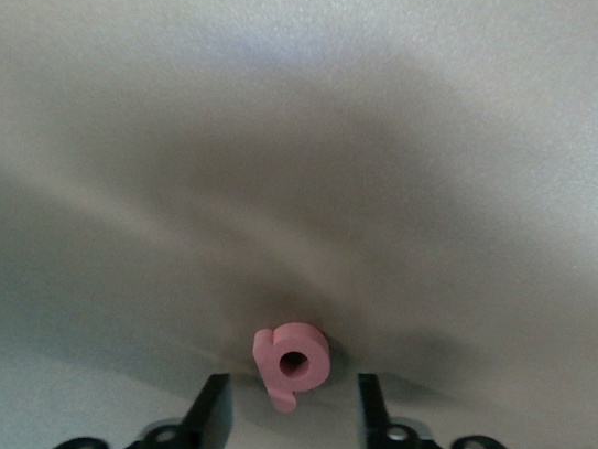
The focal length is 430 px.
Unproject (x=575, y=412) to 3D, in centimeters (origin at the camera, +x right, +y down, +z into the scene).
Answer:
(11.3, 7.7, 16.6)

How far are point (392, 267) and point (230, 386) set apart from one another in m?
0.076

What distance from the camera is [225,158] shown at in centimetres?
12.7

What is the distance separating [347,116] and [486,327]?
91 millimetres

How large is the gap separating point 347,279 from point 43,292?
0.335 feet

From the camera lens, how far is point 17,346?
0.155 m

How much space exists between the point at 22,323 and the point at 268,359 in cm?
8.6

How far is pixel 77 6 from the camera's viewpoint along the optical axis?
0.113 meters

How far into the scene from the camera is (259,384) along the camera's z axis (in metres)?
0.161

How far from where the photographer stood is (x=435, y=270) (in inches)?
5.56

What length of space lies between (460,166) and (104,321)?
13.0 cm

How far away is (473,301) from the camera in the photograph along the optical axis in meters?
0.146

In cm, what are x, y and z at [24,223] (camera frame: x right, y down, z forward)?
(-8.5, 0.0, 13.6)

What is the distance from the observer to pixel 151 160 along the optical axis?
128mm

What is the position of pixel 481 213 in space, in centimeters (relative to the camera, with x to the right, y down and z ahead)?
(5.8, -0.4, 13.3)

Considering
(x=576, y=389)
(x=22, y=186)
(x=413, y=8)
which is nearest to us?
(x=413, y=8)

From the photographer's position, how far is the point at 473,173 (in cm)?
12.8

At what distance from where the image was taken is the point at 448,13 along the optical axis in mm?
112

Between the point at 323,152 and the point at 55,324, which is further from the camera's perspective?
the point at 55,324

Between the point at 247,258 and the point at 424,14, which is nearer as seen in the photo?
the point at 424,14

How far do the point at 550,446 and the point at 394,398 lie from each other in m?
0.075

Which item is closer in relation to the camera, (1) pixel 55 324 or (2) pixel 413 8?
(2) pixel 413 8

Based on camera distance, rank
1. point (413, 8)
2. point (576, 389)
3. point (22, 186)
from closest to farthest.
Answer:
point (413, 8)
point (22, 186)
point (576, 389)
